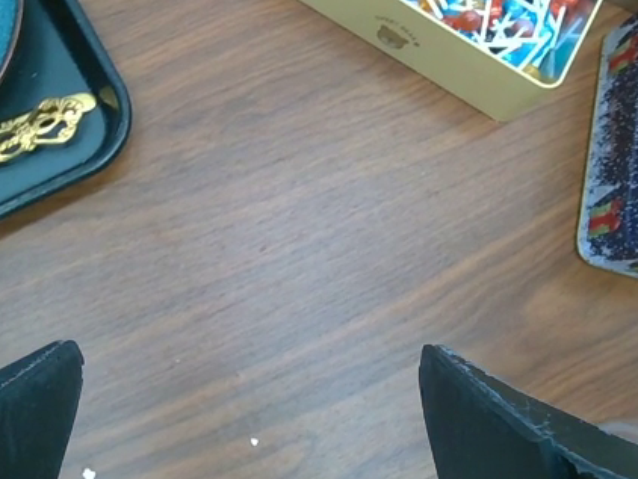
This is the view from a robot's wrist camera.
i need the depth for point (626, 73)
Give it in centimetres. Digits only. 38.0
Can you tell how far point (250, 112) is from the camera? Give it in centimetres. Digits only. 35.2
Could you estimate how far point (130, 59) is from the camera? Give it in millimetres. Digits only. 342
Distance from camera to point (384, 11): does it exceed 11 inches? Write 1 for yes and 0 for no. 1
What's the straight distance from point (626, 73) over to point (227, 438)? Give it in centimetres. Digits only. 32.7
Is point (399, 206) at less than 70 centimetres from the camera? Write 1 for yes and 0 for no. 1
